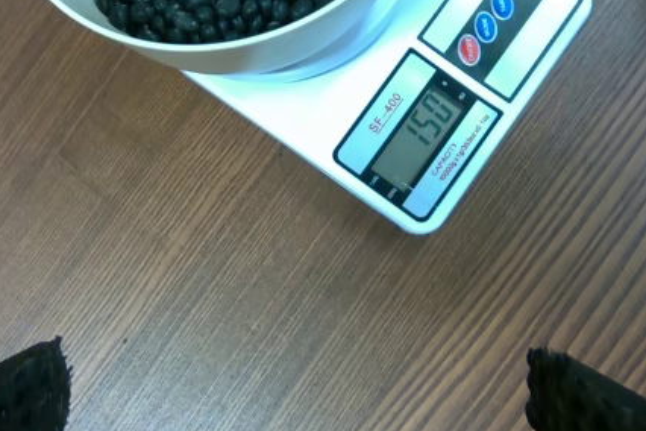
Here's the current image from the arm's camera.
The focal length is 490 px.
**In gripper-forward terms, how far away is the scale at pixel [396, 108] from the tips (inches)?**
~6.4 inches

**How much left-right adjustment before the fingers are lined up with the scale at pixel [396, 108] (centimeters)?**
right by 4.3 centimeters

